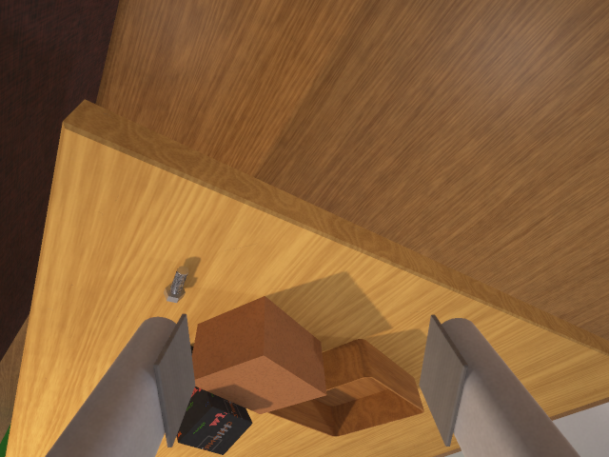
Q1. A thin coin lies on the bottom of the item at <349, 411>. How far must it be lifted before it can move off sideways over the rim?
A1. 3.5 centimetres.

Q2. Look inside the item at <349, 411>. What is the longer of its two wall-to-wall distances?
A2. 13.5 centimetres.

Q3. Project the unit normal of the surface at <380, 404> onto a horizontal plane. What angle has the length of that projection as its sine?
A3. 90 degrees.

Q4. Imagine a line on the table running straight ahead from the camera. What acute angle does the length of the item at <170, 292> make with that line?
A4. 31 degrees.

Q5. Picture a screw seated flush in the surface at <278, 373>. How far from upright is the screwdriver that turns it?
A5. 0 degrees.

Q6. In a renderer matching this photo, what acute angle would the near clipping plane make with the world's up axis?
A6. 46 degrees.

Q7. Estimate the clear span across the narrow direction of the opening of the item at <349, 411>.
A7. 11.9 centimetres.

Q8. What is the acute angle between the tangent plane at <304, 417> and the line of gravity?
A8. 0 degrees.

